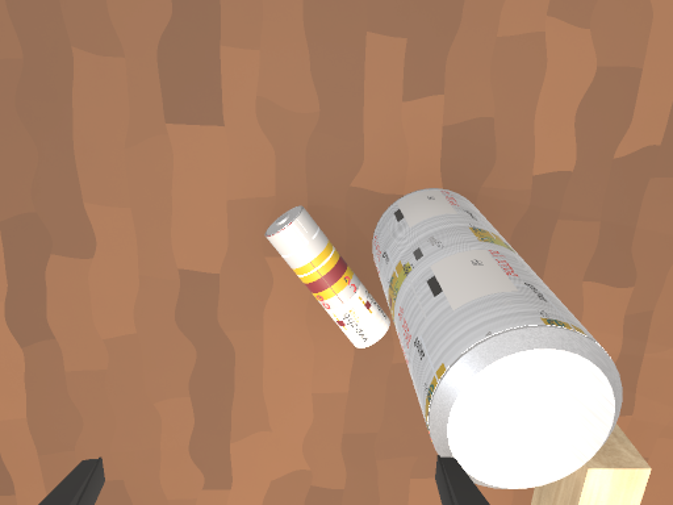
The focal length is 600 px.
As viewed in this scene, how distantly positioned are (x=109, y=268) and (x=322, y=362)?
112 millimetres

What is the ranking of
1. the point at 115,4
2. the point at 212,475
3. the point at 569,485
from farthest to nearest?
the point at 212,475 > the point at 569,485 > the point at 115,4

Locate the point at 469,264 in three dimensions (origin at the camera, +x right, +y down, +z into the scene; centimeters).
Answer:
(4.2, 0.4, 19.1)

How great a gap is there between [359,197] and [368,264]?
0.034 metres

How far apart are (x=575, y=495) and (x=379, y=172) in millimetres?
186

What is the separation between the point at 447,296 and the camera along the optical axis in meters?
0.181

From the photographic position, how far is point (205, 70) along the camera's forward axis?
24.8 cm

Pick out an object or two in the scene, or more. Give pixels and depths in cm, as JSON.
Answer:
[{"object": "battery", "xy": [327, 276], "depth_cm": 26.4}, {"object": "block", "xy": [601, 478], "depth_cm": 28.9}, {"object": "can", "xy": [490, 346], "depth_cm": 15.3}]

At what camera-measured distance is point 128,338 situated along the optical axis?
11.51 inches

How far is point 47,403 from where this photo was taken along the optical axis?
0.994 ft

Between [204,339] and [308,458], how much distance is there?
90 millimetres

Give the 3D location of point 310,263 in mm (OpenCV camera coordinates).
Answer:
(-11, 5, 261)

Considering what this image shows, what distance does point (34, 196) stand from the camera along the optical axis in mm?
263

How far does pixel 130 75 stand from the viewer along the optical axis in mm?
247

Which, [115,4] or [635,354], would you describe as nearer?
[115,4]

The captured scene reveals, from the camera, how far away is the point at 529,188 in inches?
10.90

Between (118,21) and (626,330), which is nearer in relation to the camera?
(118,21)

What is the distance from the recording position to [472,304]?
0.170m
